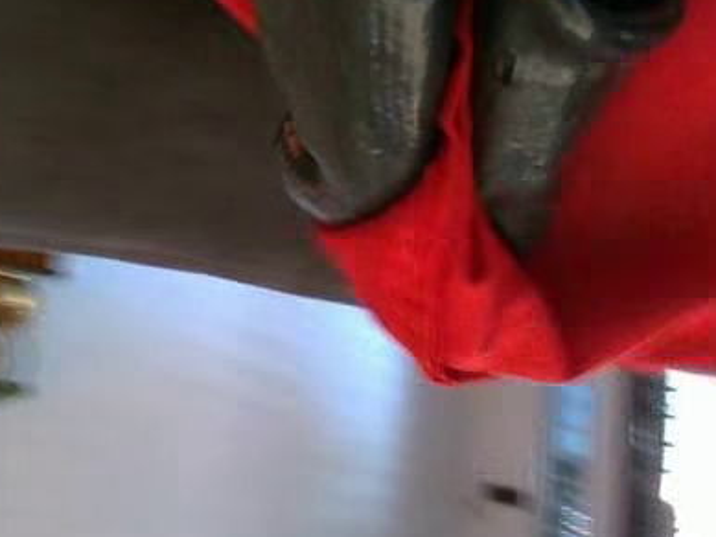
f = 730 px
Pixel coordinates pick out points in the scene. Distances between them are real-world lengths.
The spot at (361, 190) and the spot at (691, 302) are 2 in apart.
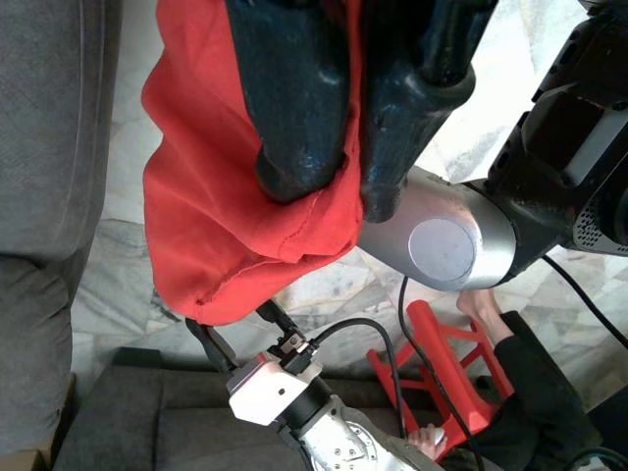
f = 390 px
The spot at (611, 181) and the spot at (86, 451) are 47 in apart.
